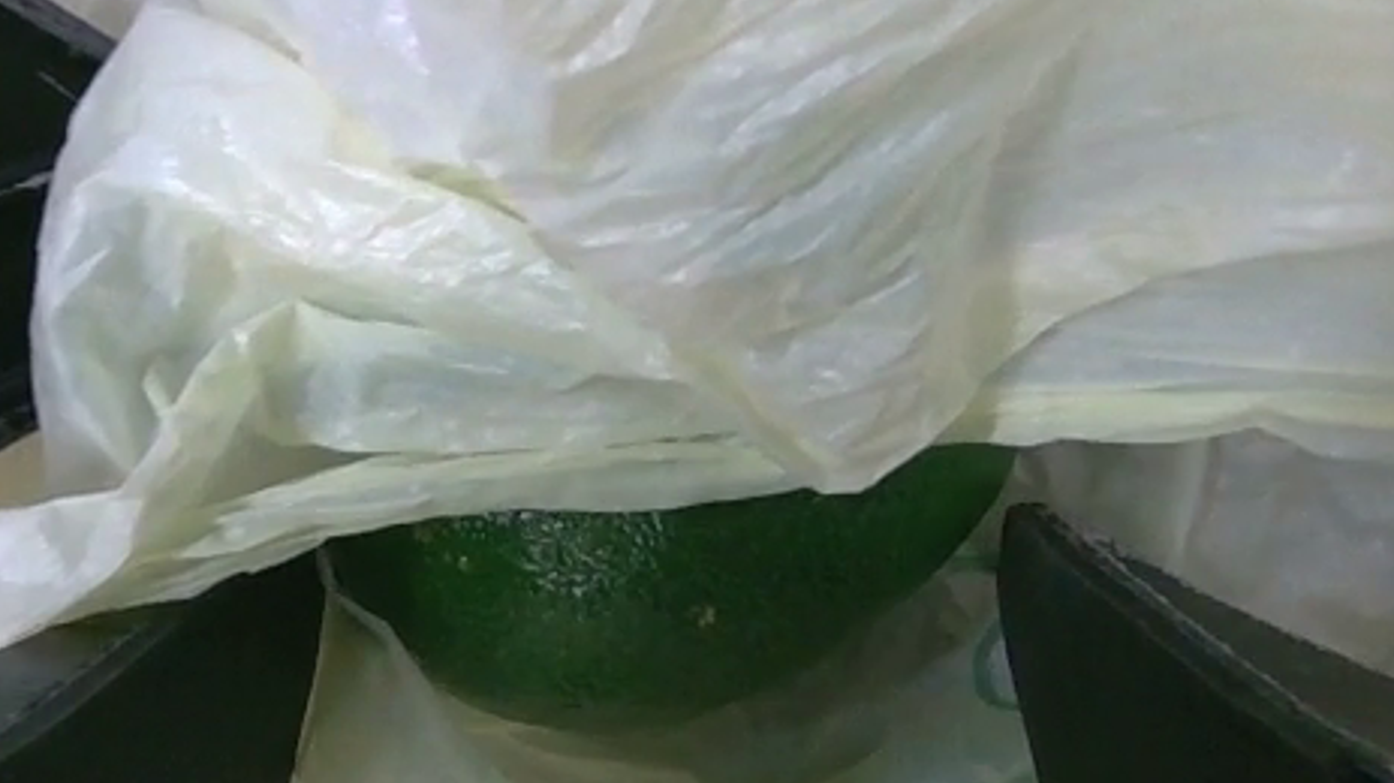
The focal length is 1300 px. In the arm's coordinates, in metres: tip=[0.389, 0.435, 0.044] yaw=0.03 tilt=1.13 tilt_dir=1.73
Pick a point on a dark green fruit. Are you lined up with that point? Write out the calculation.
Dark green fruit: at (666, 594)
Going straight down, the gripper lands at: (661, 533)
Gap right in the image ~ 0.007 m
Gap up in the image ~ -0.009 m
Image right, in the arm's axes = (cos(yaw), sin(yaw)) = (cos(0.03), sin(0.03)) = (1.000, 0.030)
Image up, in the arm's axes = (-sin(yaw), cos(yaw)) = (-0.030, 1.000)
Move = gap right * image right + gap up * image up = 0.007 * (1.000, 0.030) + (-0.009) * (-0.030, 1.000) = (0.007, -0.009) m
Goal = tip + move = (0.389, 0.435) + (0.007, -0.009) = (0.396, 0.426) m
Distance to move = sqrt(0.007**2 + (-0.009)**2) = 0.011 m
Lined up (within 0.02 m)? 0.011 < 0.02, so yes
